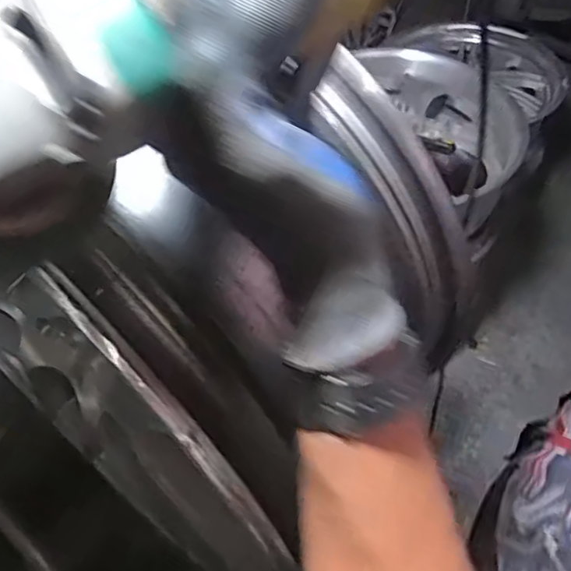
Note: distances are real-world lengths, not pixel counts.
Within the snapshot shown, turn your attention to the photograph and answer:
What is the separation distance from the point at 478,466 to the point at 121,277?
1.136 meters

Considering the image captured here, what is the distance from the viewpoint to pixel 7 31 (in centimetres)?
17.5

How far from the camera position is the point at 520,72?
1.380 metres

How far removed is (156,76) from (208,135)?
0.086 feet

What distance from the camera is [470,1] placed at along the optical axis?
5.192ft

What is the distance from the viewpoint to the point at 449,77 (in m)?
1.164

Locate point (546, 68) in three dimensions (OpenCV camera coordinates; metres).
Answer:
(0.646, -0.548, 1.395)

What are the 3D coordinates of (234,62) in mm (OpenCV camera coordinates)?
(-17, -74, 176)

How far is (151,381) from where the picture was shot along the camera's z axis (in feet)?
0.864

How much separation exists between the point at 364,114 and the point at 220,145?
19.9 cm

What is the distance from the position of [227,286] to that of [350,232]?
0.127 metres

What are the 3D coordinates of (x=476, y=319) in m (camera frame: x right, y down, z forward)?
(0.442, 0.056, 1.450)

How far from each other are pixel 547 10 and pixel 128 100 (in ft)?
5.993

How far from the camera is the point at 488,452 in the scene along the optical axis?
1.281 m

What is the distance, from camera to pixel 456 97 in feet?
3.749

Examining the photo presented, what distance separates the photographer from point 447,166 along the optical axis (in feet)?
3.354

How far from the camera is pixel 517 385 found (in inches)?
53.72
